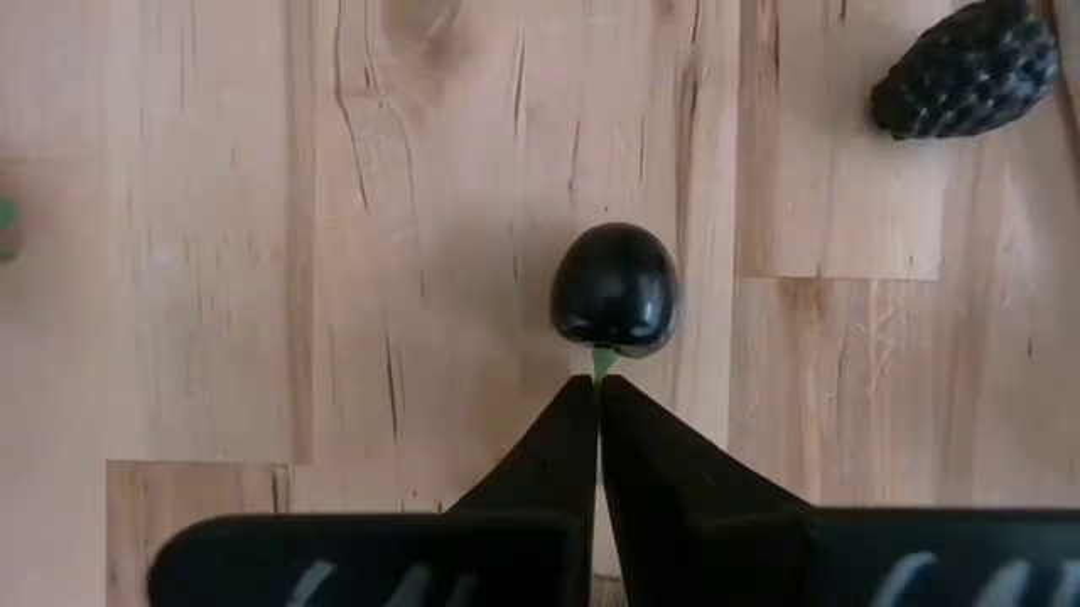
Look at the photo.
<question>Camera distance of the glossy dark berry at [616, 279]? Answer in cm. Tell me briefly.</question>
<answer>The glossy dark berry at [616, 279] has a depth from the camera of 9.8 cm.</answer>
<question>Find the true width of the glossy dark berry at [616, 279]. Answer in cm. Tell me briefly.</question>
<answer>The real-world width of the glossy dark berry at [616, 279] is close to 2.3 cm.</answer>
